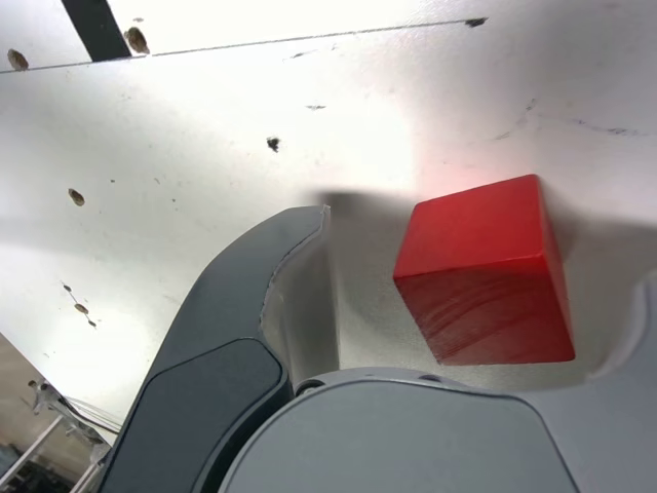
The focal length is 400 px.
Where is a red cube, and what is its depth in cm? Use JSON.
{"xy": [479, 281], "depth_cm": 10.1}
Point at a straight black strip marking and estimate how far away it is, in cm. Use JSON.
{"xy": [92, 17], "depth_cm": 13.9}
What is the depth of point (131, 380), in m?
0.344
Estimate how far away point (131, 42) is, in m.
0.140
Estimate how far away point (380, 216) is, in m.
0.151
